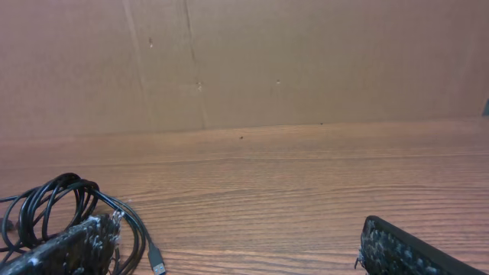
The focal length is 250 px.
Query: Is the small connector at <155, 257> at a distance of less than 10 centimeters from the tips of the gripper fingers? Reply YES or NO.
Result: NO
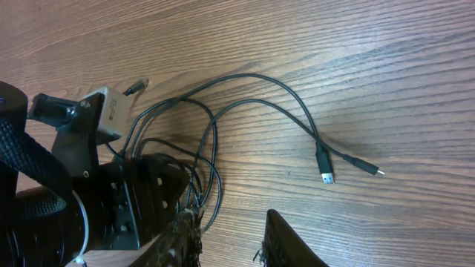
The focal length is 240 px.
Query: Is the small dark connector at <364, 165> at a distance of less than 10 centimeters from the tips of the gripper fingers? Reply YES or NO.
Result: NO
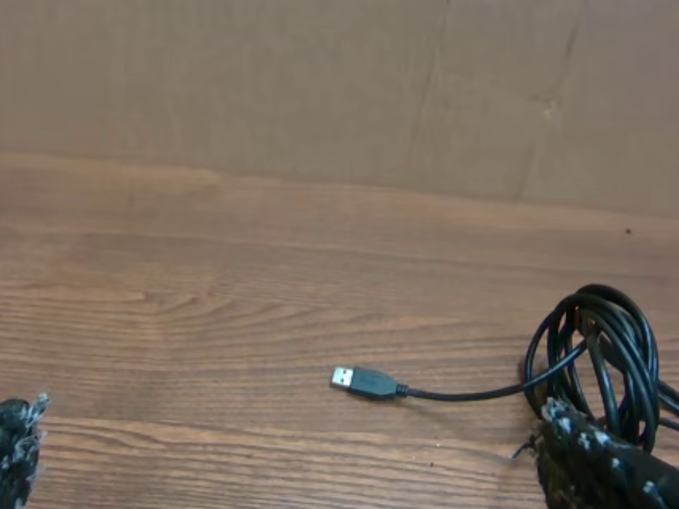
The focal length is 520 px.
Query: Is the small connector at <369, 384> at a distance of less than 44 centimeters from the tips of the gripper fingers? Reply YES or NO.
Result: YES
